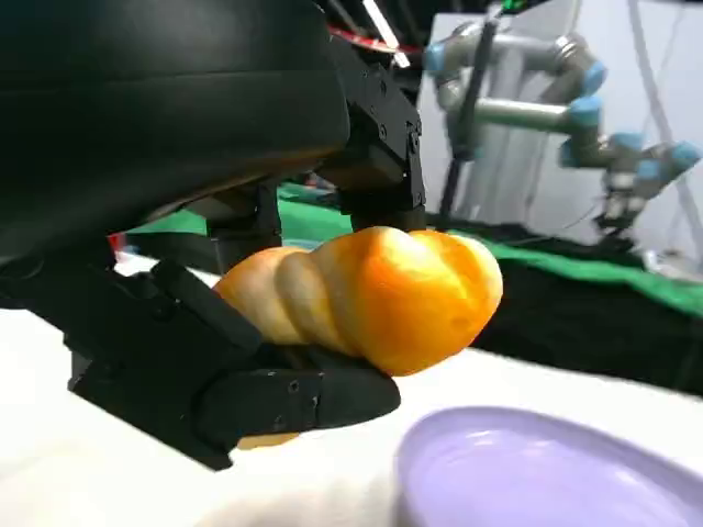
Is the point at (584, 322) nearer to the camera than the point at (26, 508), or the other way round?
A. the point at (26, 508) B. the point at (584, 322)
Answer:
A
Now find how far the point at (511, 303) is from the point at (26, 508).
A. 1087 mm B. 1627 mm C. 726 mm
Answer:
C
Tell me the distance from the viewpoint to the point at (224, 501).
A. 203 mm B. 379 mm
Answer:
A
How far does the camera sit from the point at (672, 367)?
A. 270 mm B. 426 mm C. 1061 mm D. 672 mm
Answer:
D
